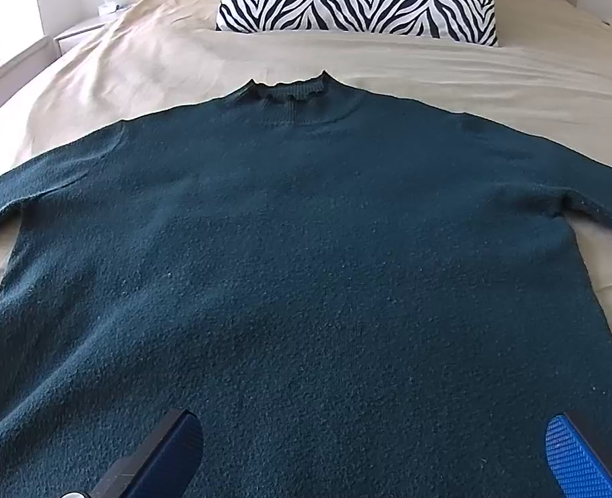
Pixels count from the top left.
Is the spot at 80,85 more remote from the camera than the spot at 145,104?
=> yes
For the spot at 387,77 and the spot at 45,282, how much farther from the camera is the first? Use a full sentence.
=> The depth gap between the spot at 45,282 and the farther spot at 387,77 is 12.0 inches.
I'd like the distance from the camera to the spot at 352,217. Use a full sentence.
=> The distance between the lens and the spot at 352,217 is 12.1 inches.
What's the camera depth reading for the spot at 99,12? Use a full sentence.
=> The estimated depth of the spot at 99,12 from the camera is 67.2 inches.
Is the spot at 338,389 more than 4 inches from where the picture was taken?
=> yes
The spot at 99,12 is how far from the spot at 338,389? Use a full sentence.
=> The distance of the spot at 338,389 from the spot at 99,12 is about 90.3 inches.
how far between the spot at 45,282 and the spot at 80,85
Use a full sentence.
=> The spot at 80,85 lies at a distance from the spot at 45,282 of about 21.5 inches.
